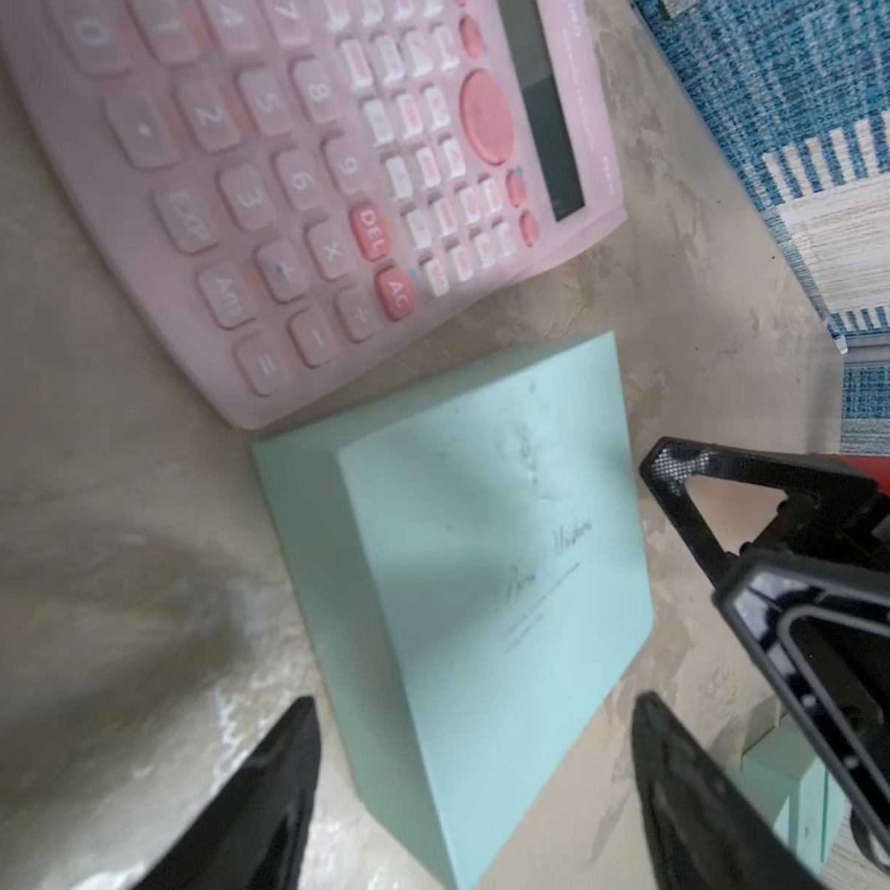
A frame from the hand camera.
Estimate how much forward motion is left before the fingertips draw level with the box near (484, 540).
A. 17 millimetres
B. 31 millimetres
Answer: A
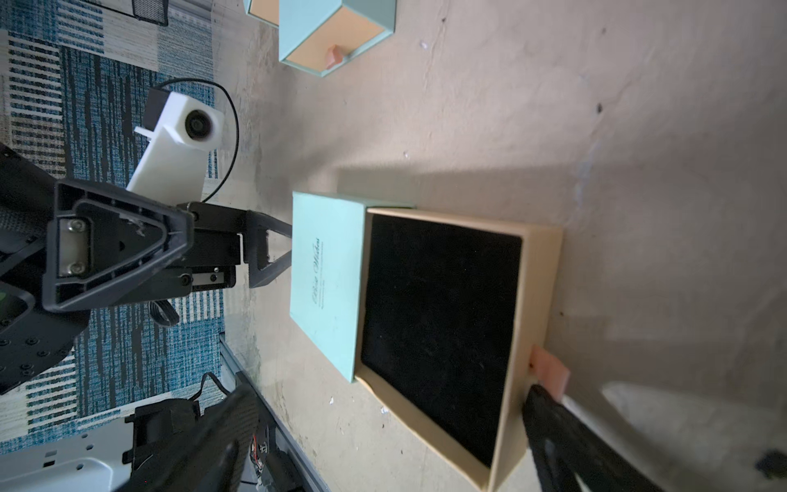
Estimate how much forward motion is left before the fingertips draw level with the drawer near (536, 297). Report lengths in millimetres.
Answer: 13 millimetres
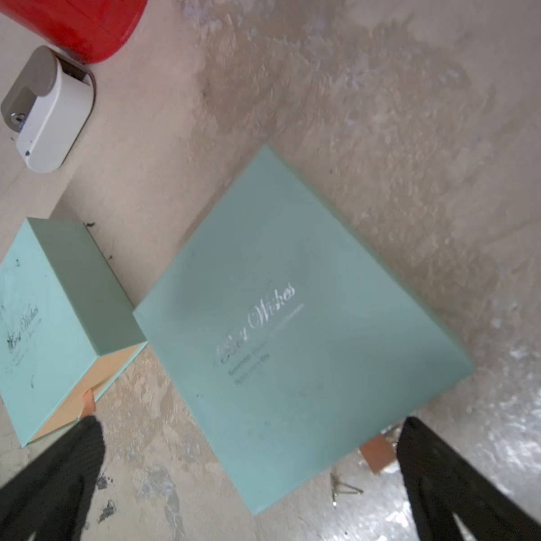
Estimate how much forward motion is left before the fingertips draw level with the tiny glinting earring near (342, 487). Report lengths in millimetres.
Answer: 19 millimetres
